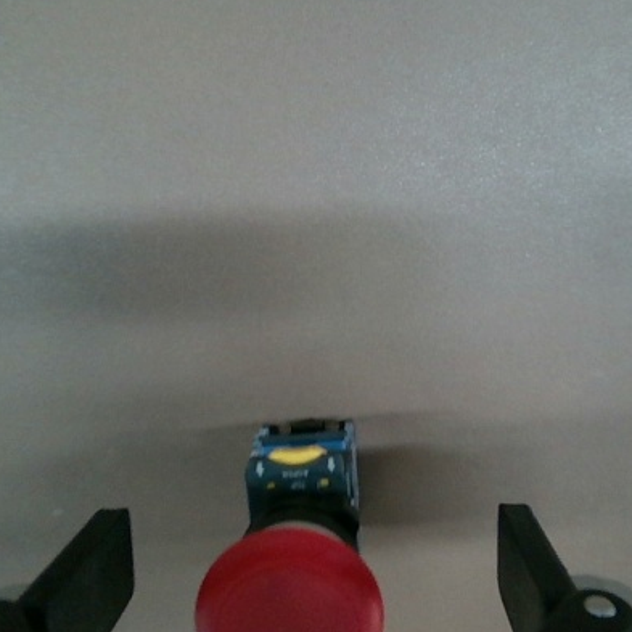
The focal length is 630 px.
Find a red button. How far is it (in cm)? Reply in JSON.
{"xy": [290, 595], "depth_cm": 12.9}
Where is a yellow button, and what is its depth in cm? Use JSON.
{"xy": [290, 455], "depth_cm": 17.0}
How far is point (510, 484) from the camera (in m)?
0.210
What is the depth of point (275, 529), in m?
0.138
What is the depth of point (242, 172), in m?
0.194
